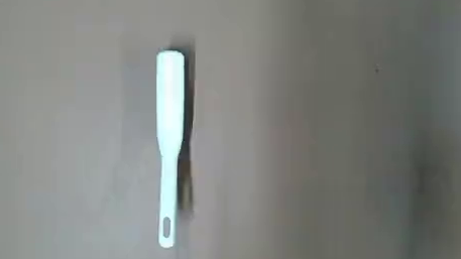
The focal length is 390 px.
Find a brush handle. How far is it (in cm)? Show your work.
Pixel: (169, 163)
Endpoints: (166, 247), (170, 158)
Size in the image = sqrt((170 - 166)**2 + (247 - 158)**2) = 89 px
Actual size ~ 12.5 cm
Depth = focal length * actual size / size in the image = 390 * 12.5 / 89 = 54.8 cm
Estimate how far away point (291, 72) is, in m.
0.59
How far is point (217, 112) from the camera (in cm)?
60.4
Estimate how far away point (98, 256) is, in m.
0.64
